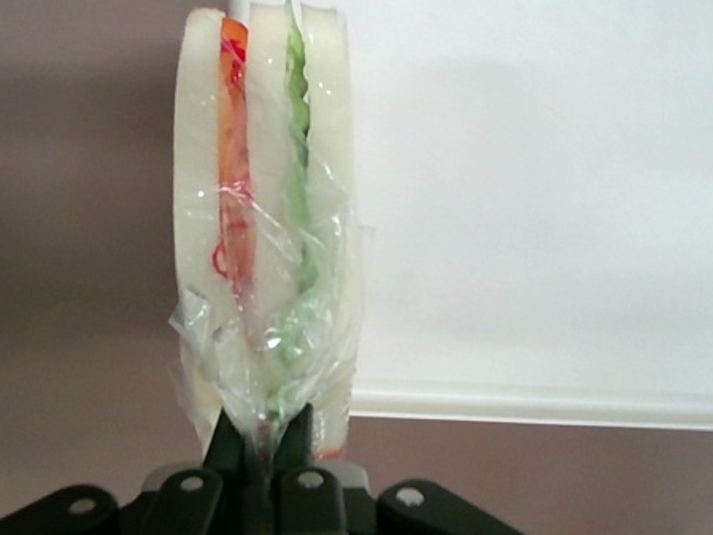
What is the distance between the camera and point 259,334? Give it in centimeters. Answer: 16.2 centimeters
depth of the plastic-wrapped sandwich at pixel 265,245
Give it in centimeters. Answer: 16.7 centimeters
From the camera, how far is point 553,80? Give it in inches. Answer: 12.2 inches
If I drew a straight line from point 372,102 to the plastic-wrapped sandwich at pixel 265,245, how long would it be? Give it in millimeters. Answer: 165 millimeters
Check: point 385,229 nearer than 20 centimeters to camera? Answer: no
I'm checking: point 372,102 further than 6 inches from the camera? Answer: yes
